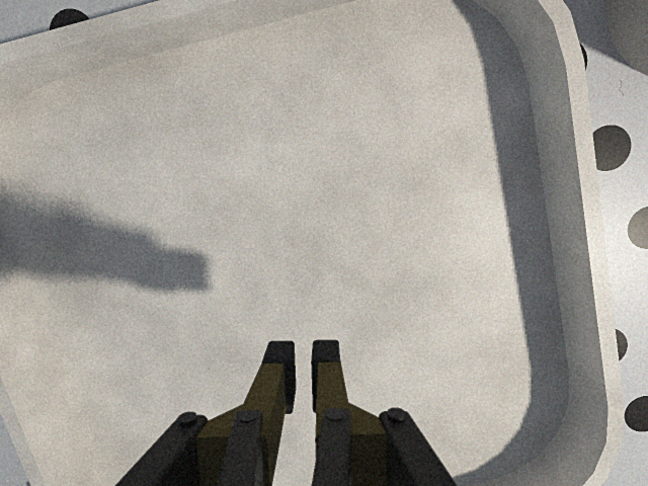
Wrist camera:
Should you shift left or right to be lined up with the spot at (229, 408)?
For the spot at (229, 408), it's left.
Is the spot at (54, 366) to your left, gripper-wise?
Yes.
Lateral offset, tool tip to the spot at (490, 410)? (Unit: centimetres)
Just about 10.8 cm to the right.
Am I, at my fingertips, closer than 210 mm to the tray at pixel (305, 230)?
Yes.
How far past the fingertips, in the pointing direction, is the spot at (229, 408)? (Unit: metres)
0.082 m from the fingertips.
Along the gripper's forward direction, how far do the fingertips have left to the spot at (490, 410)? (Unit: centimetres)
Approx. 8.1 cm.
